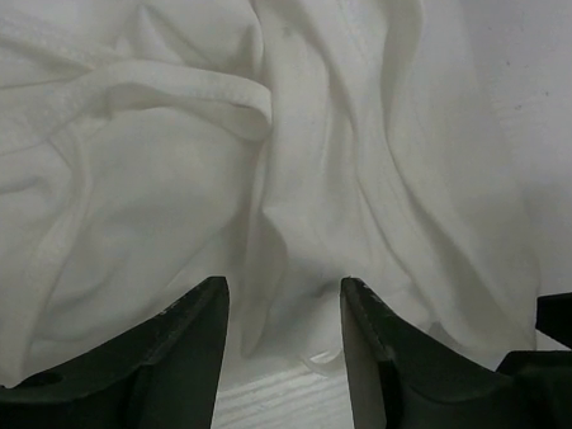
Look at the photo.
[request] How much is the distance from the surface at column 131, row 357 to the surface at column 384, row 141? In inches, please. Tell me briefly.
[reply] Roughly 4.6 inches.
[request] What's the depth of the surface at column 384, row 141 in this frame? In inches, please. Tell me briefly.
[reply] Approximately 6.8 inches.
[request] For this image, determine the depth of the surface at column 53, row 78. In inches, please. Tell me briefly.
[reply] About 6.0 inches from the camera.
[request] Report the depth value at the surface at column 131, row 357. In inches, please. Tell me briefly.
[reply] That's 3.4 inches.
